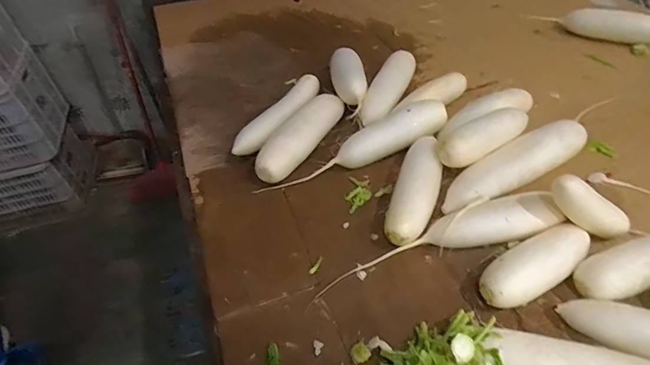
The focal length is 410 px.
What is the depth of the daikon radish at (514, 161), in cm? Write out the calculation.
Edges: (443, 202), (586, 130)
Actual size ~ 25.8 cm
Size in the image = sqrt((586 - 443)**2 + (202 - 130)**2) = 160 px
Depth = focal length * actual size / size in the image = 410 * 25.8 / 160 = 66.1 cm
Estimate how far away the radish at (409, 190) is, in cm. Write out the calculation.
Edges: (434, 137), (398, 246)
Actual size ~ 17.8 cm
Size in the image = sqrt((434 - 398)**2 + (246 - 137)**2) = 115 px
Depth = focal length * actual size / size in the image = 410 * 17.8 / 115 = 63.5 cm
